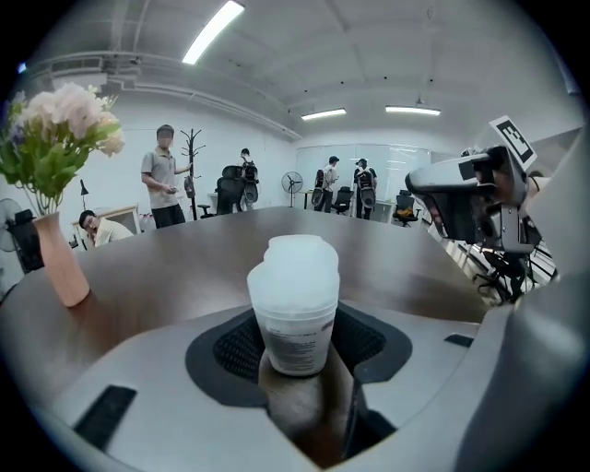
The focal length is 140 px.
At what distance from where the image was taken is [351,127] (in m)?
3.45

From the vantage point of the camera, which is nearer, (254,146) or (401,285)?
(401,285)

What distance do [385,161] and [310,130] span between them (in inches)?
105.26

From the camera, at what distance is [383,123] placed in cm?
297.0

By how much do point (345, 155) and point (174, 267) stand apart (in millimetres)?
4709

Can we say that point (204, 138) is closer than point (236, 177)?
No

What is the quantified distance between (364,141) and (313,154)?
1.67 meters

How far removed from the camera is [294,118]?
4025 millimetres

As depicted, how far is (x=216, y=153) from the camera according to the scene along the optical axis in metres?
2.62

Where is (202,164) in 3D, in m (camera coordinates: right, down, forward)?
(-1.985, -1.481, 2.443)

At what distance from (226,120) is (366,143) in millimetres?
3789

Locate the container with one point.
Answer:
(292, 304)

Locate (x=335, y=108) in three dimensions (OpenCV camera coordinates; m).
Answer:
(1.167, -3.798, 3.260)

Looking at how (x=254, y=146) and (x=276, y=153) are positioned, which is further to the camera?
(x=276, y=153)

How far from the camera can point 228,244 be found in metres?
0.29

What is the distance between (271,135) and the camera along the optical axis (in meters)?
3.74

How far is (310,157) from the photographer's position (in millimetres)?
4386

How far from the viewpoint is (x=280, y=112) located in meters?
3.51
